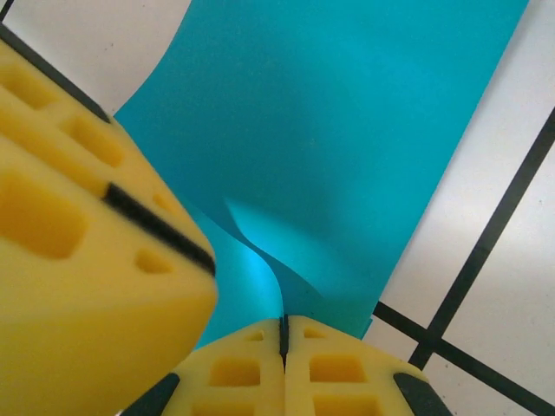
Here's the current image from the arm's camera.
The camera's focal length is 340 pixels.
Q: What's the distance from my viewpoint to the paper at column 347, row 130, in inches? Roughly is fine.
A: About 4 inches
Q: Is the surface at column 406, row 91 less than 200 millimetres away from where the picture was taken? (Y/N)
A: Y
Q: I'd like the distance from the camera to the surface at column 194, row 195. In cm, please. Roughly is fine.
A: About 11 centimetres
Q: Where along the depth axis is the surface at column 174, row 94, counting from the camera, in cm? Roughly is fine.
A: About 12 centimetres
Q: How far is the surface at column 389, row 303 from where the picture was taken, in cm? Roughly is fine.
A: About 9 centimetres
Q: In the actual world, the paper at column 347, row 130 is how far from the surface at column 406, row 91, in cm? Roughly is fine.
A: About 2 centimetres
